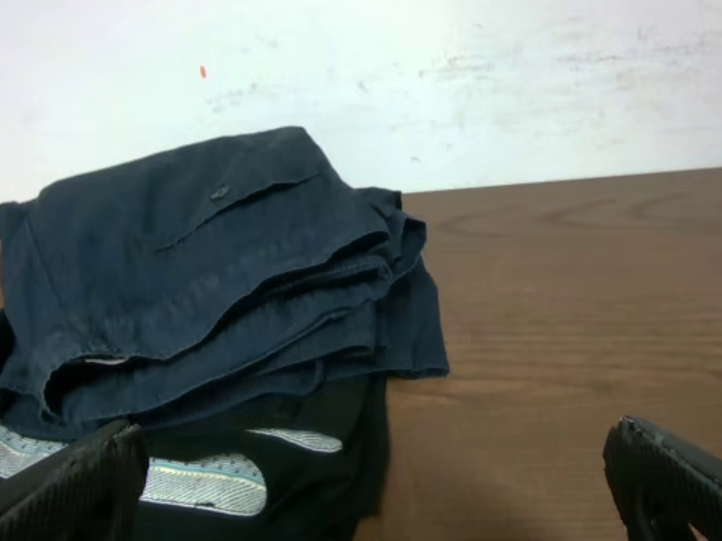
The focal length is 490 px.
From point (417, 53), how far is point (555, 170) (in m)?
0.219

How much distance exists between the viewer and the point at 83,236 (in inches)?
12.03

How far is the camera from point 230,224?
0.319 meters

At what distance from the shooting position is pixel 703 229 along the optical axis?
463 millimetres

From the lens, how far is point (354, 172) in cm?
60.5

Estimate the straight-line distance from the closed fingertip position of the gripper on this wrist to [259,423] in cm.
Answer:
17.9

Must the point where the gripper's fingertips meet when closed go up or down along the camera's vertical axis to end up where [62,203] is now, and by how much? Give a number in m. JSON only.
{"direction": "up", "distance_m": 0.077}

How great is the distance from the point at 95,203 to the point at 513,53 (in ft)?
1.441

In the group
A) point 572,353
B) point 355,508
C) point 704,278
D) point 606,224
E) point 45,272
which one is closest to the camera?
point 355,508

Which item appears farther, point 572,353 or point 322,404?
point 572,353

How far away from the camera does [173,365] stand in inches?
10.46

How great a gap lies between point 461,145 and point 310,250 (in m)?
0.349

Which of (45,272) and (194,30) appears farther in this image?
(194,30)

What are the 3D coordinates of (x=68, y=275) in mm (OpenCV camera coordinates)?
(-171, 3, 290)

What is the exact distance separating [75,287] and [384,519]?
0.708 feet

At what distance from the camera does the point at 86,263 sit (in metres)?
0.296

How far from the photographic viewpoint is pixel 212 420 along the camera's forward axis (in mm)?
266

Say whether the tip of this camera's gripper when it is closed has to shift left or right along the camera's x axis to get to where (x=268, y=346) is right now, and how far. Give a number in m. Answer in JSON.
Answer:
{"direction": "left", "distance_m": 0.054}

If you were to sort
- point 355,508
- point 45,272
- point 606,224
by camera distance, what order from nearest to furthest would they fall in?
point 355,508
point 45,272
point 606,224

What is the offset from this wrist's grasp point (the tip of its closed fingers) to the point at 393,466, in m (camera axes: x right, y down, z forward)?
(0.016, 0.079, 0.184)

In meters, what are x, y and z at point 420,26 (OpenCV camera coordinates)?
(0.064, -0.260, 0.516)

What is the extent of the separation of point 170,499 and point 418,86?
1.539ft

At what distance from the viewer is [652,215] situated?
49.7 cm

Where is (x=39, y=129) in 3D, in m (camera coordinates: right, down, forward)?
(-0.390, -0.171, 0.604)

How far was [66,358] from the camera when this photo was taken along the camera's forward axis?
255mm

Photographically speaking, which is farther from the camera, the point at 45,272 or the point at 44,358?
the point at 45,272

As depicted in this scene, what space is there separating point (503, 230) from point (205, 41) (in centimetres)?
38.3
